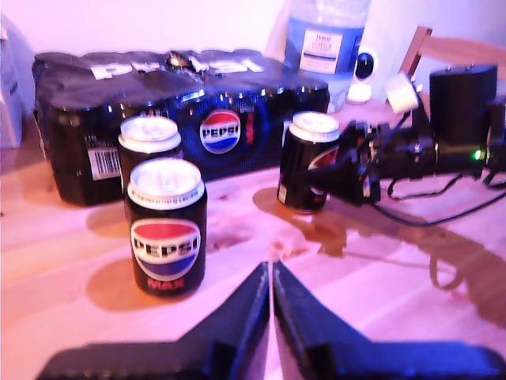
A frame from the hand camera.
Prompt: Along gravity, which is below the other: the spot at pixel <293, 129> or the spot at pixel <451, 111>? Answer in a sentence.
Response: It's the spot at pixel <293, 129>.

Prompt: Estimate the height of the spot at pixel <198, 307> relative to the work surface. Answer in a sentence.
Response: It's 0.0 centimeters up.

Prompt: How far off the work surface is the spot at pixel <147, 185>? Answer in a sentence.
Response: It's 11.2 centimeters up.

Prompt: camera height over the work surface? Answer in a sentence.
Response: It's 26.3 centimeters up.

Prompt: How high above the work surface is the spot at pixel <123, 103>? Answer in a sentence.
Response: It's 11.7 centimeters up.

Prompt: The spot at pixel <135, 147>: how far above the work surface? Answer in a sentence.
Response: It's 10.5 centimeters up.

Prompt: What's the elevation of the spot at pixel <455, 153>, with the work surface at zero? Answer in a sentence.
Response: Its height is 12.0 centimeters.

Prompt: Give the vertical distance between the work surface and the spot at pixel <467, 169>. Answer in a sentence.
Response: It's 10.6 centimeters up.

